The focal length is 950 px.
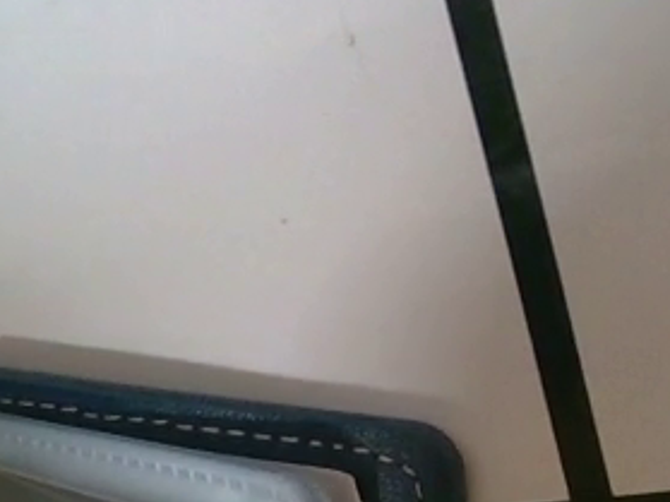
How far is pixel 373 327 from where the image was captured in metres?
0.089

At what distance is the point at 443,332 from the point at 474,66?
0.91 inches

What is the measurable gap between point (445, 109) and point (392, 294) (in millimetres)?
17

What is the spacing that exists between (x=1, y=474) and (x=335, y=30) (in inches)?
2.71

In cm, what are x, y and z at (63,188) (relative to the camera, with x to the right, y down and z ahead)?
(-2.9, -0.6, 10.4)

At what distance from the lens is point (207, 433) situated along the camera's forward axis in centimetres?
9.9

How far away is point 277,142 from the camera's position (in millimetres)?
91

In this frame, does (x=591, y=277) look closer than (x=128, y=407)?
Yes

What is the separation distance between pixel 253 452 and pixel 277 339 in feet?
0.042

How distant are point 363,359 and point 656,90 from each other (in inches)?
1.39

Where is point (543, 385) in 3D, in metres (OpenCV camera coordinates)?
(0.018, 0.012, 0.082)

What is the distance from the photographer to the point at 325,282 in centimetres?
9.1

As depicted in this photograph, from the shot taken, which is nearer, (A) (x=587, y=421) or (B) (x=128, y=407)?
(A) (x=587, y=421)

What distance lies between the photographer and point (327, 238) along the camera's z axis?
9.0 cm

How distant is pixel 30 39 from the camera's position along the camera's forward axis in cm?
10.3

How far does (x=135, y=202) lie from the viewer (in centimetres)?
10.0

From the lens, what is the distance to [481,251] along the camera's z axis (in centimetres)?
8.2

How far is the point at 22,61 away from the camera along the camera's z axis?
0.104m

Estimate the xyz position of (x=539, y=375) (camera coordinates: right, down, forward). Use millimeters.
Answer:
(18, 11, 82)
